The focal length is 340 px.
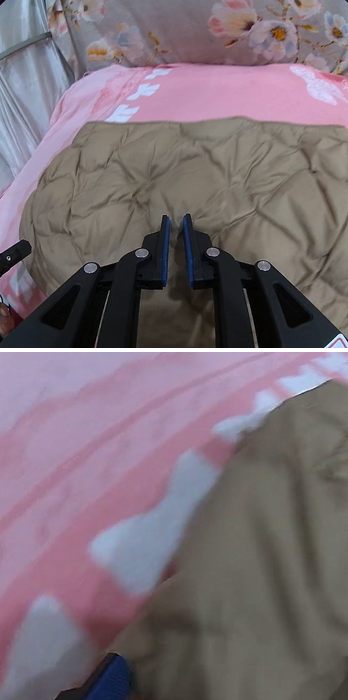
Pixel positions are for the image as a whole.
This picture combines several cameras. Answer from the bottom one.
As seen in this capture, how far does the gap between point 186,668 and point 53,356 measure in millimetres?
333

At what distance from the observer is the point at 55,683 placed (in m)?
0.137

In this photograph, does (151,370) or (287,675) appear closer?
(287,675)

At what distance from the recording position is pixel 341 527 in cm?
15.4

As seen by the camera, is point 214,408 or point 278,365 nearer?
point 214,408

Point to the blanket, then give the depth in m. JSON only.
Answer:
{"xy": [148, 525], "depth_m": 0.199}

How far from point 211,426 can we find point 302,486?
0.124 m

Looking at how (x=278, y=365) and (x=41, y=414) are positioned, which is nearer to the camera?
(x=41, y=414)

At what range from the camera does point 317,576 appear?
138mm

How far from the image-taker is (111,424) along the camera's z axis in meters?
0.251

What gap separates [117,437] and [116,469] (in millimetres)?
34

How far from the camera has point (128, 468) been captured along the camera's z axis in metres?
0.224

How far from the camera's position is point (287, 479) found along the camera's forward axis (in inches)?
6.77

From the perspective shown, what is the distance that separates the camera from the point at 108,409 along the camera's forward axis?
0.858 ft

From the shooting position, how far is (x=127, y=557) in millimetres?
184

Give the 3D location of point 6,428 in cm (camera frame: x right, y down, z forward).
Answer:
(-13.7, -7.8, 23.5)

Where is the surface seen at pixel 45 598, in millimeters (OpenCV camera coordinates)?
(-68, 35, 162)

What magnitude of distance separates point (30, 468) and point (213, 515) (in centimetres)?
13.5
